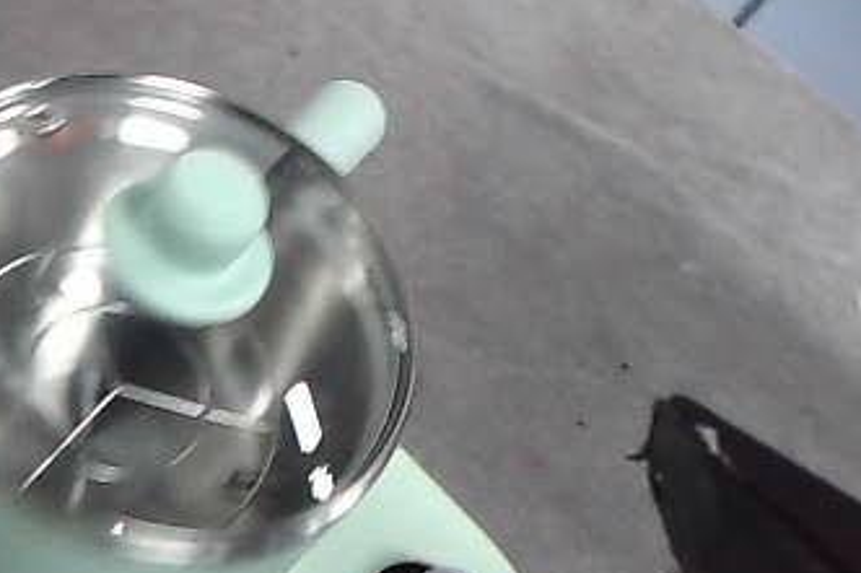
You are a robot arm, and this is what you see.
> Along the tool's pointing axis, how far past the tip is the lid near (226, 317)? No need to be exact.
roughly 19 cm
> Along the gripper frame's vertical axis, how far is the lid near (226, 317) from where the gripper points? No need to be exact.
down: 9 cm
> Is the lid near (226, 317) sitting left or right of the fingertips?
left
